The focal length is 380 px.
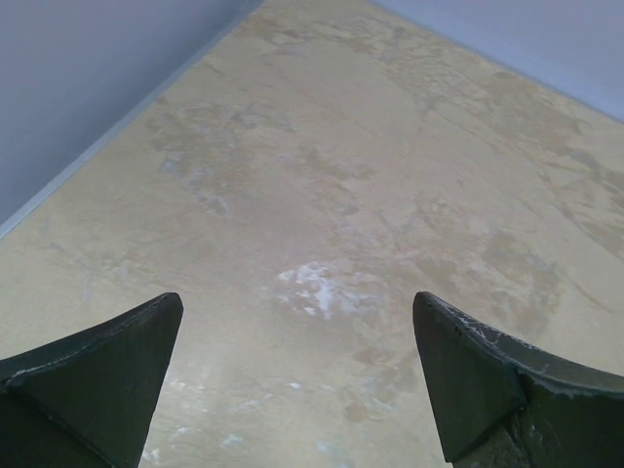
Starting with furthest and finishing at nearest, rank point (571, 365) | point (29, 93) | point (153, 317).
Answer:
point (29, 93) > point (153, 317) > point (571, 365)

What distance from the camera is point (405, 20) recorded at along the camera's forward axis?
44.7 centimetres

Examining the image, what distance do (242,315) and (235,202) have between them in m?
0.093

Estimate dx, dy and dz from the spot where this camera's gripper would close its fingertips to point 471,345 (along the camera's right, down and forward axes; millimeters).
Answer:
(47, 2, -53)

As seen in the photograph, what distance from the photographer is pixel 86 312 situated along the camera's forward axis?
0.839 ft

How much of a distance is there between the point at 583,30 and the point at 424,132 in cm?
21.7

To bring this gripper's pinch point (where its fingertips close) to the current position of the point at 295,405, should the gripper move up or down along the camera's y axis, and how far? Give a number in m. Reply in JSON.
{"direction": "down", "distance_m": 0.086}

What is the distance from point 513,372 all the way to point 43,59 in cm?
35.2

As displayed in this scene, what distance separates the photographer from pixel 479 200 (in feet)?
1.130

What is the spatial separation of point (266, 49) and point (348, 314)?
28.7 cm

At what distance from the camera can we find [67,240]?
0.906 feet

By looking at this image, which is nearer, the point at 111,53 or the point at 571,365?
the point at 571,365

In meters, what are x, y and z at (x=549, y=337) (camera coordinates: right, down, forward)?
(0.183, 0.079, 0.295)

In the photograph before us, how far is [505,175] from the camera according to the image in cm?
36.2

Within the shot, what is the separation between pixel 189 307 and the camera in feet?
0.876

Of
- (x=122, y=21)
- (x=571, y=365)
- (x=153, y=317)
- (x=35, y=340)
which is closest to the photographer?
(x=571, y=365)

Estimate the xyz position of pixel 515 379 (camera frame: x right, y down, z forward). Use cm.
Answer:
(3.9, 2.8, 7.4)

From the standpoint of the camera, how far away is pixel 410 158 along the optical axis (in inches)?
13.98

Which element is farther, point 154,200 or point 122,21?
point 122,21

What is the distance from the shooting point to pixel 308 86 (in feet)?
1.238

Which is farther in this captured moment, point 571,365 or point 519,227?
point 519,227

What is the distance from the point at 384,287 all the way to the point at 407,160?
12.9 centimetres

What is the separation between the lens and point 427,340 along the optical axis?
130 millimetres

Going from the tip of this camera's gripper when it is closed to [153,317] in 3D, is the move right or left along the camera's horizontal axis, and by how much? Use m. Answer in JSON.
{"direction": "left", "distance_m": 0.045}

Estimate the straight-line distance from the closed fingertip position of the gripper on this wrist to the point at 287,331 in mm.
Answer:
129

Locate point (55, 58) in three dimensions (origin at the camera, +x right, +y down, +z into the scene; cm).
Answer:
(-19.9, -13.5, 28.5)

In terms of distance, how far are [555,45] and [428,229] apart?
0.292 metres
